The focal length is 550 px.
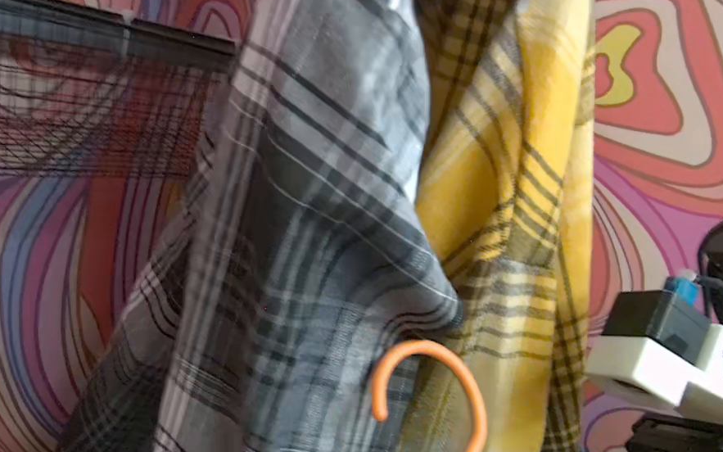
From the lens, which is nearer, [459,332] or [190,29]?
[459,332]

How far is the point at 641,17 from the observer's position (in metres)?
0.811

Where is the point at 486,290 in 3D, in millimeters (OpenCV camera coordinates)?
(59, 32, 296)

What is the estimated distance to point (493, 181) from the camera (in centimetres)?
29.0

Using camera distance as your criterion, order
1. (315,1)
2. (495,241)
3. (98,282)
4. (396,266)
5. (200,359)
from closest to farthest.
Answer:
(315,1), (396,266), (200,359), (495,241), (98,282)

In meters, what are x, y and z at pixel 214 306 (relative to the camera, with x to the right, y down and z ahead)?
(-0.063, 0.032, 0.224)

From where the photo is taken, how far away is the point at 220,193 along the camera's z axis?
0.216 metres

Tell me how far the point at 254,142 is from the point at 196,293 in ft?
0.242

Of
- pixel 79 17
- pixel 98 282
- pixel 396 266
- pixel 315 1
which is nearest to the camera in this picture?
pixel 315 1

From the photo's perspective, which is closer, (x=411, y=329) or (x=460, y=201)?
(x=411, y=329)

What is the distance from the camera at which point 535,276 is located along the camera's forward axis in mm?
308

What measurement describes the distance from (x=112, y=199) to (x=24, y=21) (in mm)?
205

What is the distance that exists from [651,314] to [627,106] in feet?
1.921

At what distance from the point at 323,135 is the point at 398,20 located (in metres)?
0.043

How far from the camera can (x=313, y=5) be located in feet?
0.618

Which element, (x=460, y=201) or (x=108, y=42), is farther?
(x=108, y=42)

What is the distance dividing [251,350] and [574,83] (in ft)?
0.609

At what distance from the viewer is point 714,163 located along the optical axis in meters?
0.771

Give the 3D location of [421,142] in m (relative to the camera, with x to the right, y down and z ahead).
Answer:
(0.020, -0.028, 0.219)

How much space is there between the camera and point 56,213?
1.662 feet

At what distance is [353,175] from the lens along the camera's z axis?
191 mm

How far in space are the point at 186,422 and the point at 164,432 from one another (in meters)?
0.024

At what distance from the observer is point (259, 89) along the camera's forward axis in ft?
0.652
